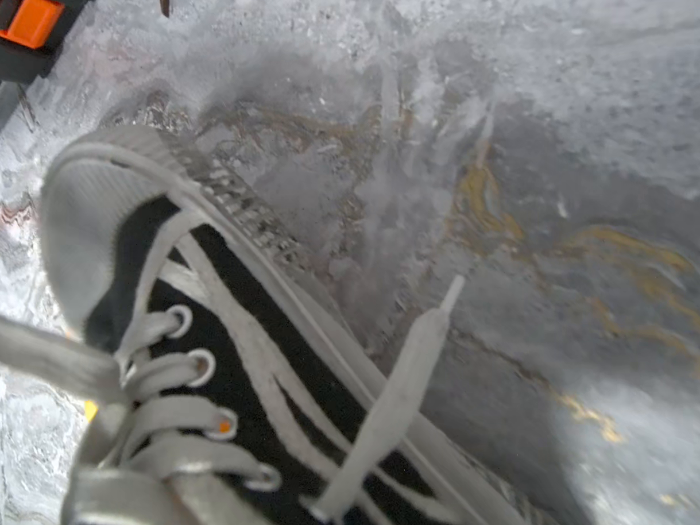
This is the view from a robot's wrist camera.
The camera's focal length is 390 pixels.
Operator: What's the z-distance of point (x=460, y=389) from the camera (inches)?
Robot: 6.1in.
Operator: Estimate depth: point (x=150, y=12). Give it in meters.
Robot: 0.217m.
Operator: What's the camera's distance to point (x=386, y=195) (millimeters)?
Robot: 163mm.
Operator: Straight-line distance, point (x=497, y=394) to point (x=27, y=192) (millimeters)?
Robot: 352mm.
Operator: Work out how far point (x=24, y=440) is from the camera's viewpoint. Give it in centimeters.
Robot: 29.2cm.
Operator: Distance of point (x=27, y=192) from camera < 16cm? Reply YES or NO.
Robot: NO.
